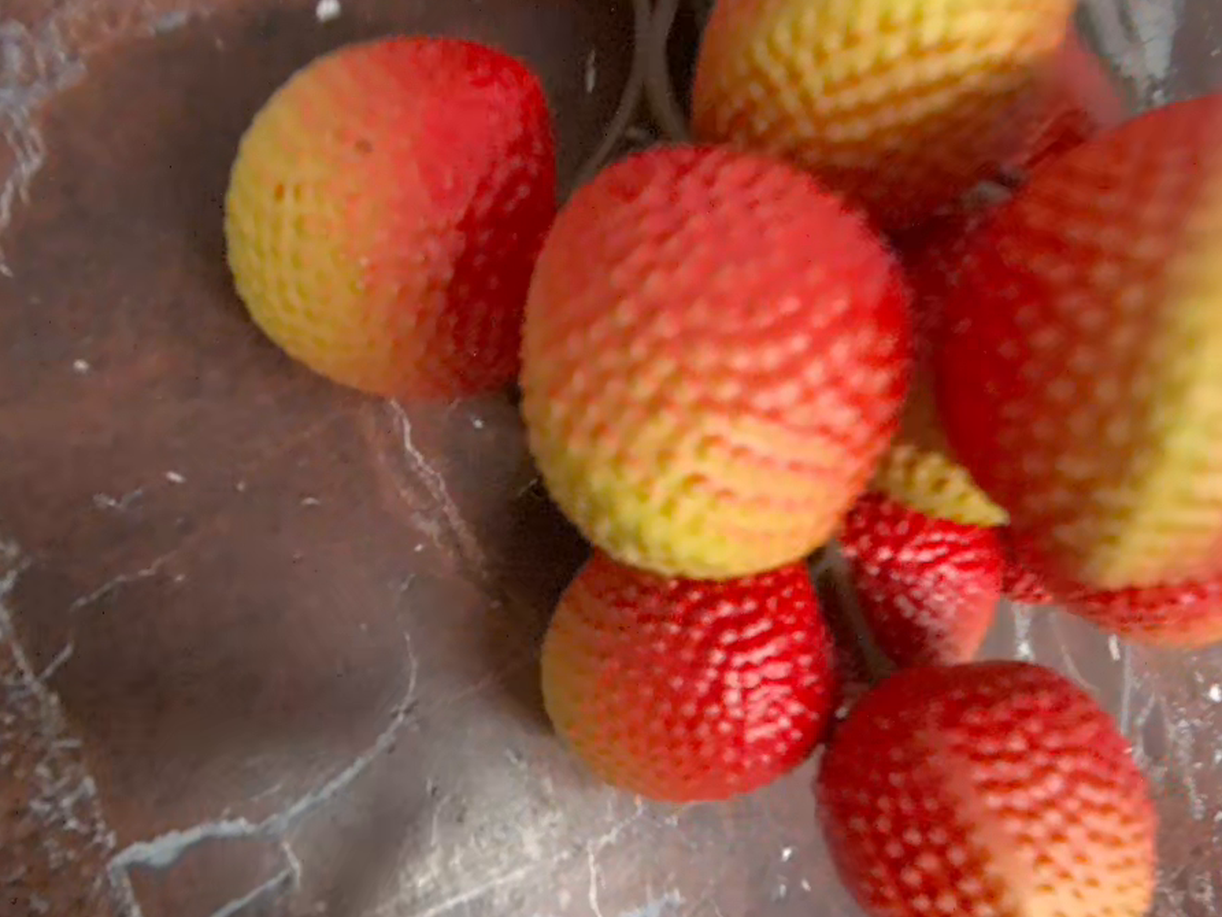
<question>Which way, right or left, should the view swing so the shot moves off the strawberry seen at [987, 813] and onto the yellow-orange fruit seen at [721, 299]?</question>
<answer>left</answer>
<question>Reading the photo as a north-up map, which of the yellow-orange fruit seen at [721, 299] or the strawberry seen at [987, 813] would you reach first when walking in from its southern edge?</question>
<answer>the strawberry</answer>
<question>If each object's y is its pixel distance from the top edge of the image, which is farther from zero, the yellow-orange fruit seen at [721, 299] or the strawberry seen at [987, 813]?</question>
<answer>the strawberry</answer>
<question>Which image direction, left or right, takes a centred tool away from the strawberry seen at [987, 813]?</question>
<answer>left</answer>
